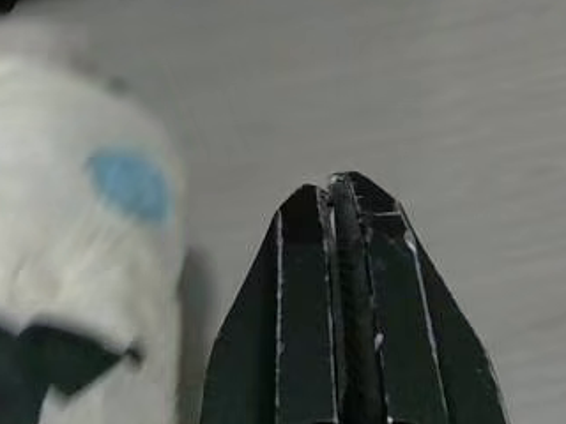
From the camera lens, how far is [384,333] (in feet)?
0.247

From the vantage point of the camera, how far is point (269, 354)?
0.077 metres

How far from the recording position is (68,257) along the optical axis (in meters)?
0.512

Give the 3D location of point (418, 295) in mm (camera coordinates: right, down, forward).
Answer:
(15, 9, 80)

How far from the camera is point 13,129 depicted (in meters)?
0.566

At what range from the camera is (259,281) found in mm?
86

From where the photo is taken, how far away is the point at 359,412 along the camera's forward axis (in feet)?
0.237

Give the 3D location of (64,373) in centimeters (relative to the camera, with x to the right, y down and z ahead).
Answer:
(-13.4, 9.8, 45.5)

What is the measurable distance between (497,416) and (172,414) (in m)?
0.451

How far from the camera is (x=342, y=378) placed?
2.94 inches

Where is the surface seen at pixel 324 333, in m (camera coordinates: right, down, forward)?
(0.004, 0.012, 0.077)

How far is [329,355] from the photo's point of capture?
75 millimetres

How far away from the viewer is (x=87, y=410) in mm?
446

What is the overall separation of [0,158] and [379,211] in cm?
51.1

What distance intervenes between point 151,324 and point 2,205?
13.7 cm
